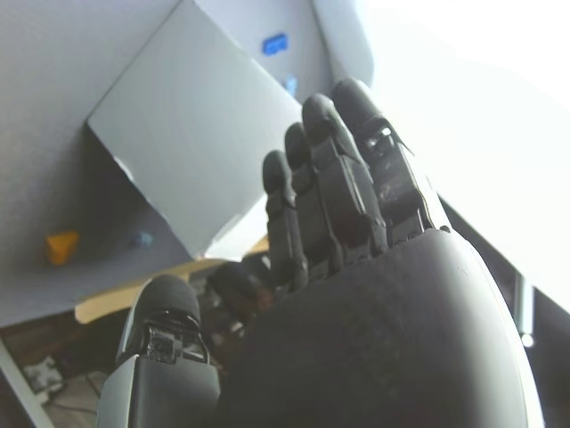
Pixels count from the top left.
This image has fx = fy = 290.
[request] How far does point (28,223) lie from the point of view of this shot? Reply in plain English.
[reply] It's 29.9 centimetres away.
[request] How far does point (252,68) lie from the point of view of this shot? Reply in plain English.
[reply] It's 21.9 centimetres away.
[request] How far does point (216,224) lie from the point of view of this shot? Reply in plain English.
[reply] It's 22.0 centimetres away.
[request] How far does point (69,69) lie from the point of view of this shot? Reply in plain English.
[reply] It's 21.8 centimetres away.
[request] How far does point (26,88) lie from the point of view of this shot? Reply in plain English.
[reply] It's 20.7 centimetres away.
[request] How far does point (294,71) lie from the point of view of this shot? Reply in plain English.
[reply] It's 41.9 centimetres away.
